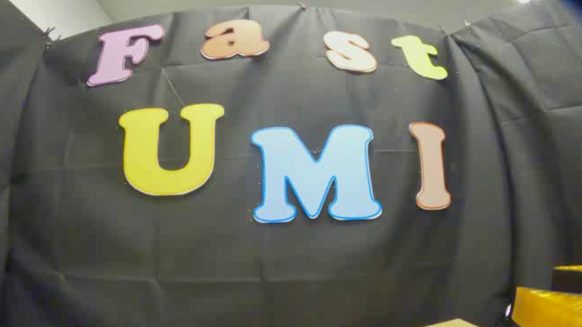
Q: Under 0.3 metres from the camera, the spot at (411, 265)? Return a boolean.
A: false
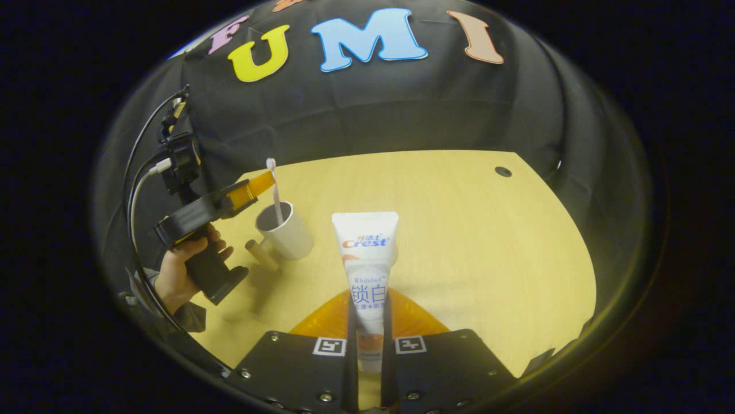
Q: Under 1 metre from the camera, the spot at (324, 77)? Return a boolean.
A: true
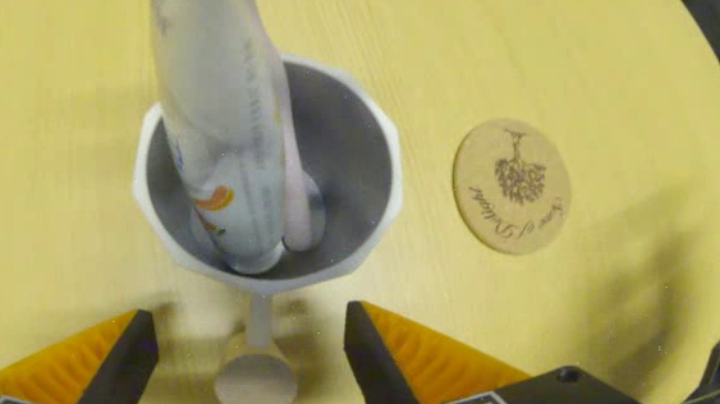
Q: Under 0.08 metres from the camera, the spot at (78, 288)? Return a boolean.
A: false
